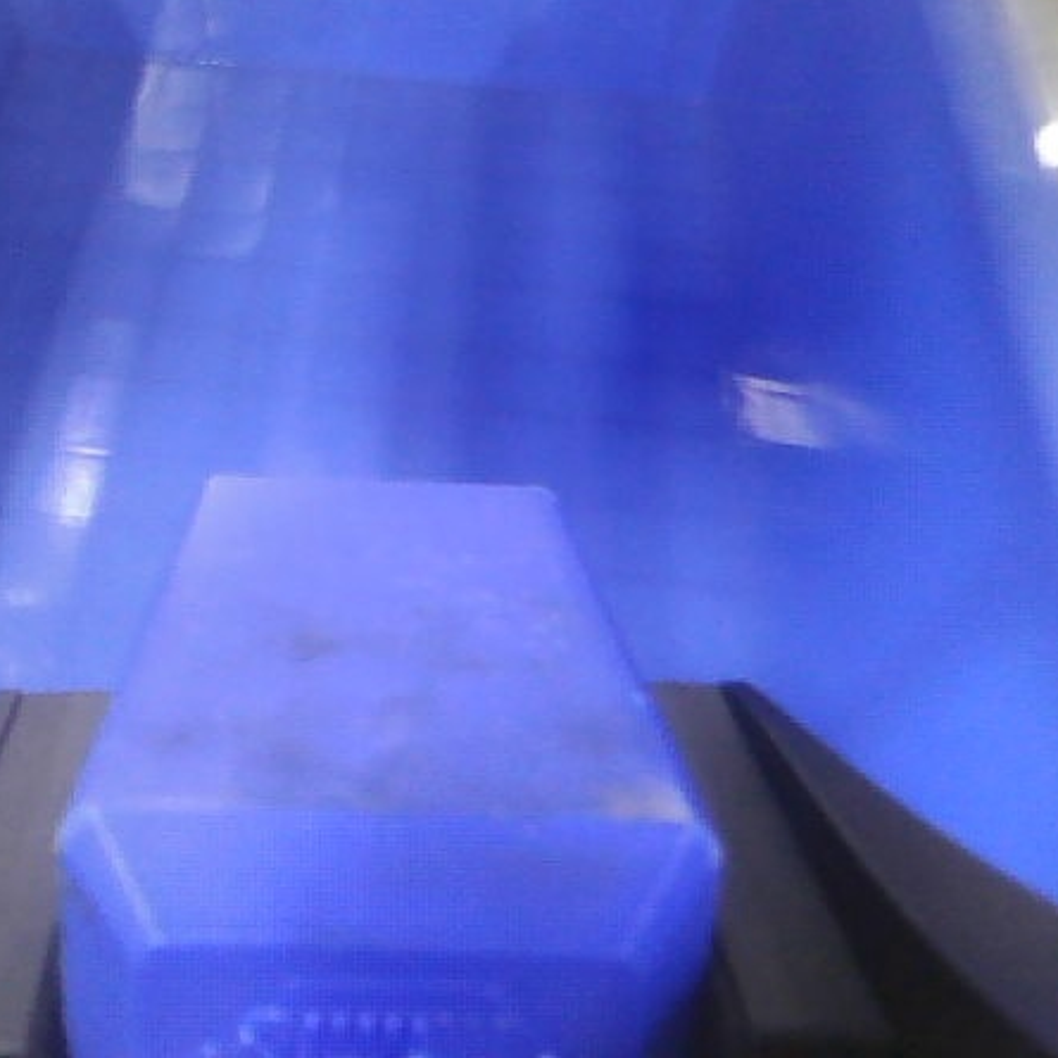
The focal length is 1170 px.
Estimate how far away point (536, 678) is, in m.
0.087
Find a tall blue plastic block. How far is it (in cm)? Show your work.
Pixel: (383, 819)
Opposite edges: (86, 767), (676, 767)
Size in pixels = 676 - 86 = 590 px
Real size: about 3.8 cm
Distance = focal length * real size / size in pixels = 1170 * 3.8 / 590 = 7.5 cm
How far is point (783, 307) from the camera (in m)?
0.405
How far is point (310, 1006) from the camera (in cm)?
6.7
